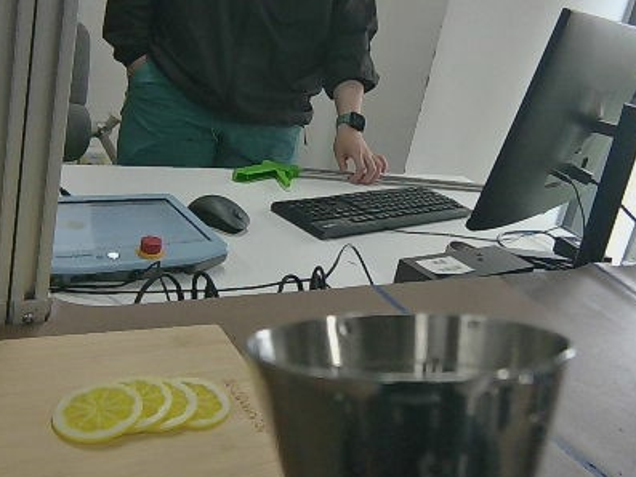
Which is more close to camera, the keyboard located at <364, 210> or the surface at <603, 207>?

the surface at <603, 207>

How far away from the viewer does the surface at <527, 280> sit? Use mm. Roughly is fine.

about 986mm

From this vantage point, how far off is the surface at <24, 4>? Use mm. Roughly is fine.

about 529mm

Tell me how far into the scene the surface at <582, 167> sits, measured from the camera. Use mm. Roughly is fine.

about 1233mm

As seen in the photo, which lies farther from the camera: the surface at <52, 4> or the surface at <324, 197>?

the surface at <324, 197>

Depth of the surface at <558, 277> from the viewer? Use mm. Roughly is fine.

about 1024mm

